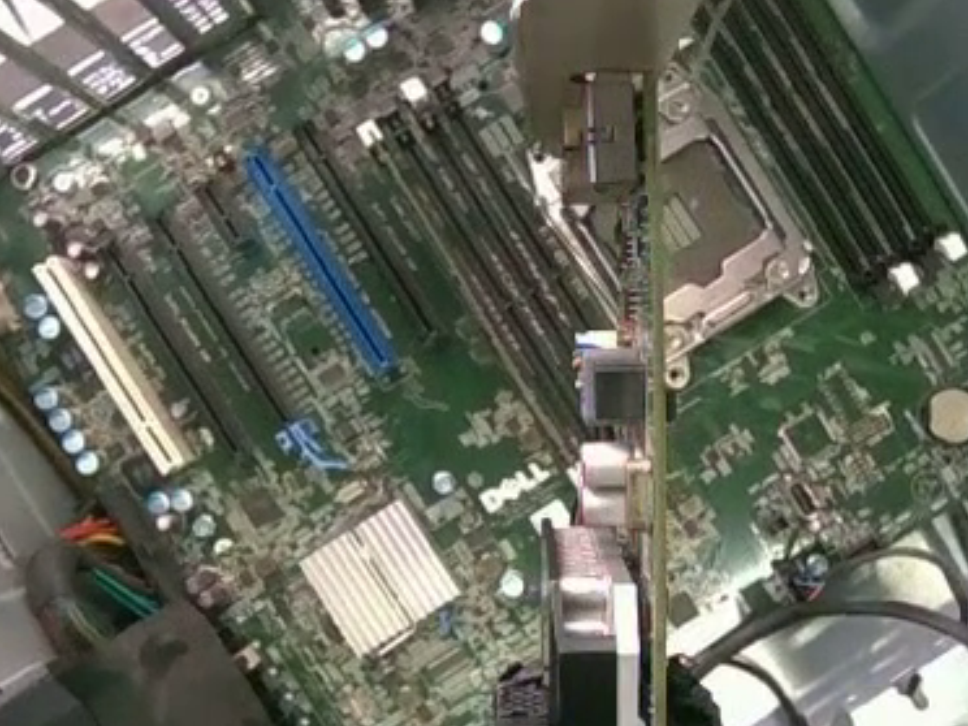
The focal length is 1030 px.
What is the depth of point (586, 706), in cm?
12.9
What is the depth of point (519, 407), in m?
0.374
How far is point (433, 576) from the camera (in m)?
0.365
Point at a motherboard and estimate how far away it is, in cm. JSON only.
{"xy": [308, 290], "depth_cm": 37.1}
